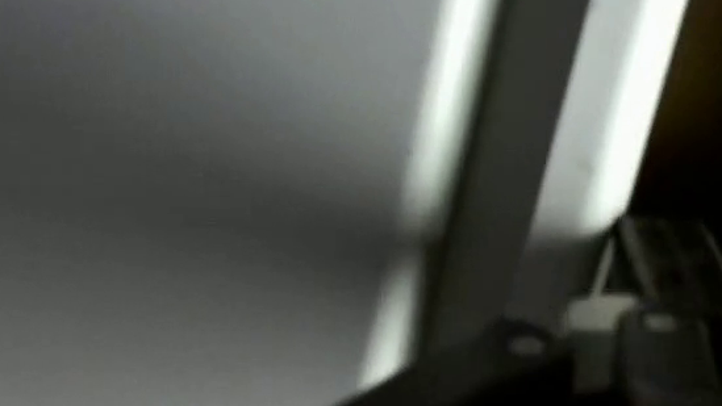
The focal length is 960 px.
Checking pixel <270, 206> against pixel <675, 331>, the farther from the camera turns out to be pixel <270, 206>.
The range from the camera to pixel <133, 145> is 8 inches.
The Euclidean distance from pixel <675, 331> to pixel <268, 83> measures 4 inches.
Relative to pixel <687, 348>, pixel <58, 44> is further back by 4 inches.
